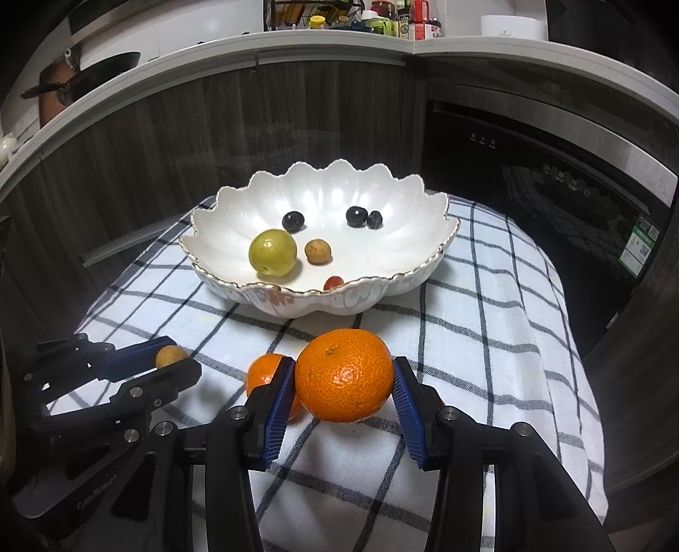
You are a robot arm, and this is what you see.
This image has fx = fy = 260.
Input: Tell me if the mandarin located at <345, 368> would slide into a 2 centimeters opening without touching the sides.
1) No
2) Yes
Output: 1
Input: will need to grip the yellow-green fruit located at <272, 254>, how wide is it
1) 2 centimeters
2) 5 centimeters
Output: 2
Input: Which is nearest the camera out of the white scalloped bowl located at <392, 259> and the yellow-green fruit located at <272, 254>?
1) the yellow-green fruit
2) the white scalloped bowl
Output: 1
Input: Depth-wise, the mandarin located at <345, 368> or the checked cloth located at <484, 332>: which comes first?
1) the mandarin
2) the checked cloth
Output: 1
